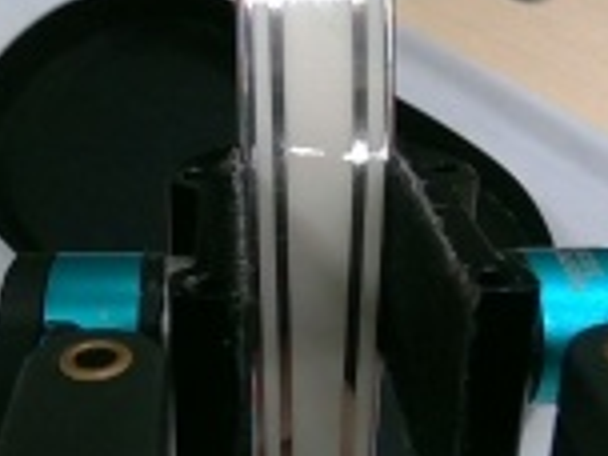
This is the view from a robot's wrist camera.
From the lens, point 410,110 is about 38.0 cm away.
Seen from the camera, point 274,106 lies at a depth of 9.5 cm.
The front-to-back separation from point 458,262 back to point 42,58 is 35.9 cm.
